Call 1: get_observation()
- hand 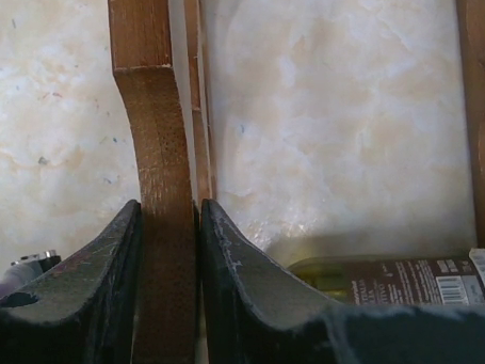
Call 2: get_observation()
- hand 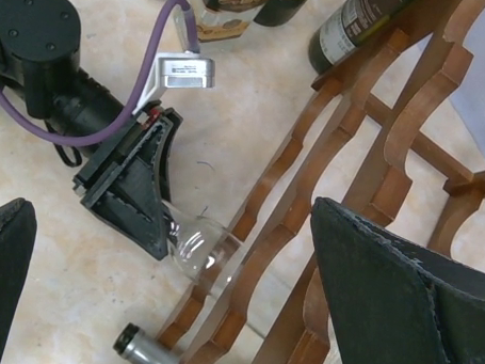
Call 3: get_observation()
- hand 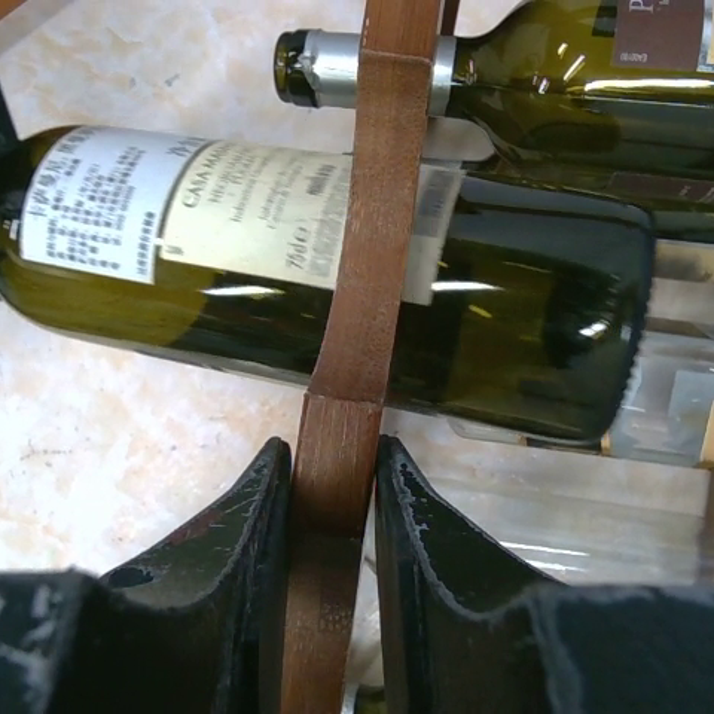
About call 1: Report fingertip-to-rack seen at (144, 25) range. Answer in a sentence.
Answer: From the fingertips, the distance to the rack seen at (144, 25) comes to 0.062 m.
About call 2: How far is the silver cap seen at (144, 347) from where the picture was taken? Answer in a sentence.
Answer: The camera depth at the silver cap seen at (144, 347) is 0.395 m.
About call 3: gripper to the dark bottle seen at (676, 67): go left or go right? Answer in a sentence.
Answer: Compared with the jaws, the dark bottle seen at (676, 67) is off to the right.
